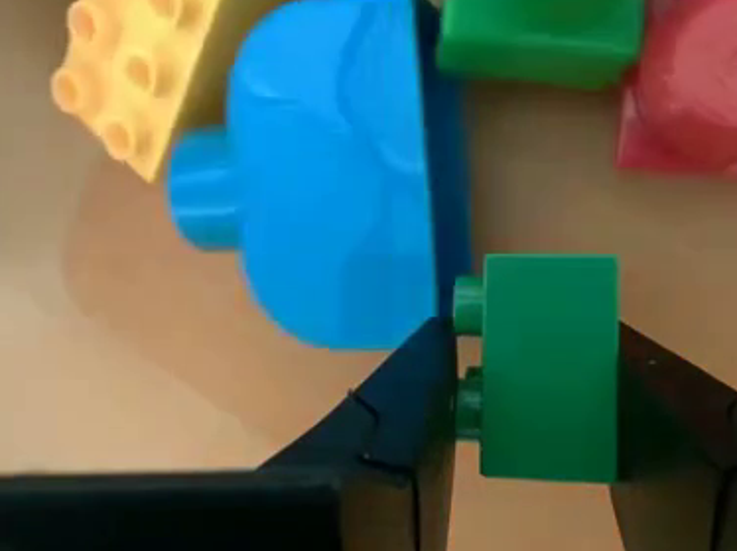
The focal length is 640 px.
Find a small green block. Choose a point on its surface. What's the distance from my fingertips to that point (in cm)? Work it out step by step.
Where the fingertips would meet: at (520, 344), depth ~ 10.9 cm
Small green block: at (548, 321), depth ~ 9.0 cm
Ahead = object depth - fingertip depth = 9.0 - 10.9 = -1.9 cm
Right of the fingertips ~ 0.2 cm
Down from the fingertips ~ -0.6 cm
Distance = sqrt(ahead**2 + right**2 + down**2) = sqrt((-1.9)**2 + 0.2**2 + (-0.6)**2) = 2.0 cm
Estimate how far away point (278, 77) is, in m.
0.110
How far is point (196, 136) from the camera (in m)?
0.124
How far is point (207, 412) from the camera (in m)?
0.160
